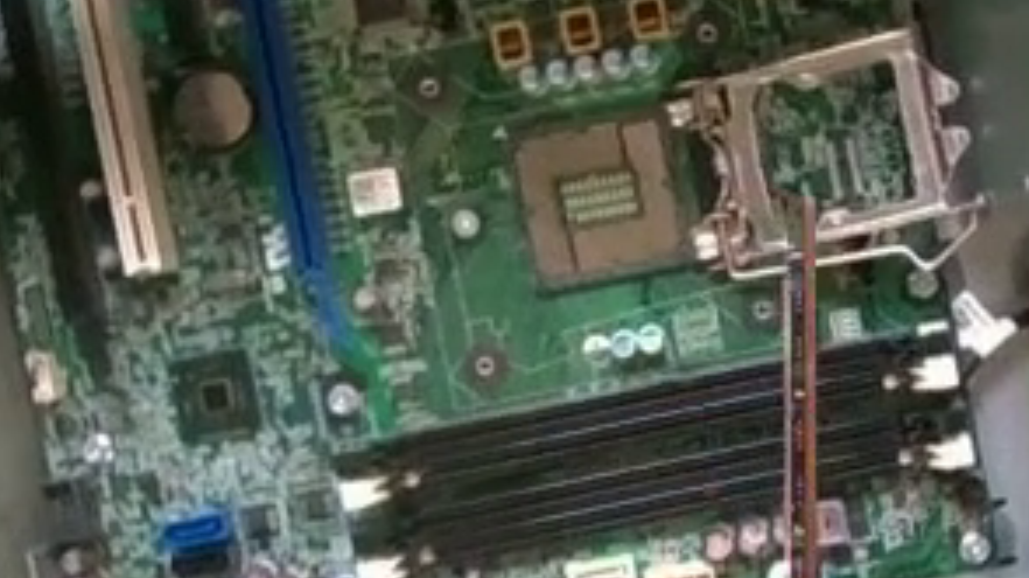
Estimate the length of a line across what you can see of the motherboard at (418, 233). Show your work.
Physical size: about 24.7 cm
Edge pixels: (15, 296), (953, 151)
Size in pixels = sqrt((953 - 15)^2 + (296 - 151)^2) = 949 px
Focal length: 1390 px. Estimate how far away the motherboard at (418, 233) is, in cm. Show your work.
Depth = focal length * physical size / size in pixels = 1390 * 24.7 / 949 = 36.2 cm
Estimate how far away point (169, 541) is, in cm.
35.9
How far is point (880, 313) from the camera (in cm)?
36.9
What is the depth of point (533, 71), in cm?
35.7
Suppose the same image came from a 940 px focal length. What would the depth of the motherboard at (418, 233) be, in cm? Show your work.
Depth = focal length * physical size / size in pixels = 940 * 24.7 / 949 = 24.5 cm
